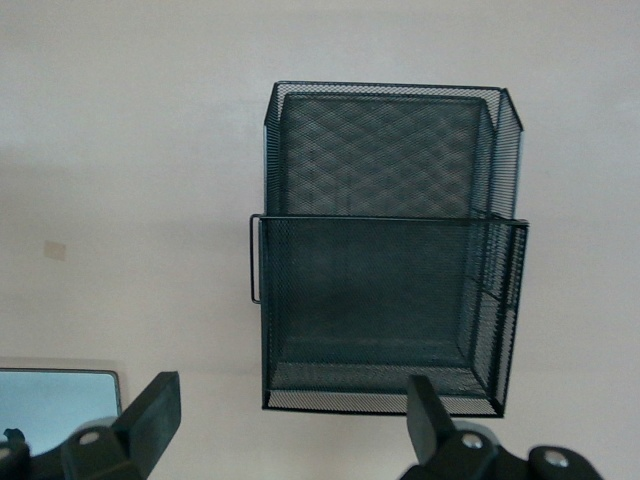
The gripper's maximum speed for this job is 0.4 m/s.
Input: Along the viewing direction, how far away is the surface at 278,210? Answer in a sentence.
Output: The range from the camera to the surface at 278,210 is 44.0 cm.
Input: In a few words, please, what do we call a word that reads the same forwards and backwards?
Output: A palindrome
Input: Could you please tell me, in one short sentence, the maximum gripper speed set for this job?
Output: The maximum gripper speed is set to 0.4 m/s.
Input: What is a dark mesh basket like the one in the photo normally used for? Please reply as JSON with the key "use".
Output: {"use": "holding and organizing small items"}
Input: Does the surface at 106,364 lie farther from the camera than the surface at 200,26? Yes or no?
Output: Yes.
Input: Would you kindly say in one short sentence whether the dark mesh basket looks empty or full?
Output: The mesh basket looks empty.
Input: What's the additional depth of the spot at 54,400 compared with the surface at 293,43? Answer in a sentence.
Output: The extra depth of the spot at 54,400 over the surface at 293,43 is 9.4 cm.
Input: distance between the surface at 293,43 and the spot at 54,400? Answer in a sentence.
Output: distance from the surface at 293,43 to the spot at 54,400 is roughly 60.0 cm
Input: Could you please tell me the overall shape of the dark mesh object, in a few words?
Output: Roughly rectangular, like a box
